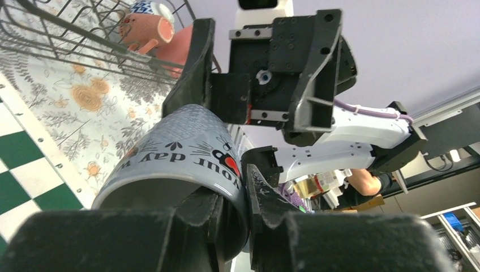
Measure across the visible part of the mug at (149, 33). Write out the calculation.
Actual span ≈ 10.4 cm
Opposite edges: (119, 33), (173, 33)
Span in the image = 173 − 119 = 54 px
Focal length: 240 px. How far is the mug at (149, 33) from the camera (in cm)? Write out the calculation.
Distance from the camera = focal length × actual span ÷ span in the image = 240 × 10.4 ÷ 54 = 46.2 cm
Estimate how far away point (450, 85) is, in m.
0.670
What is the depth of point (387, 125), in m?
0.412
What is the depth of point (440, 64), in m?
0.646
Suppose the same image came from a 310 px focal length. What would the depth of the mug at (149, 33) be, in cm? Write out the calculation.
Distance from the camera = focal length × actual span ÷ span in the image = 310 × 10.4 ÷ 54 = 59.7 cm
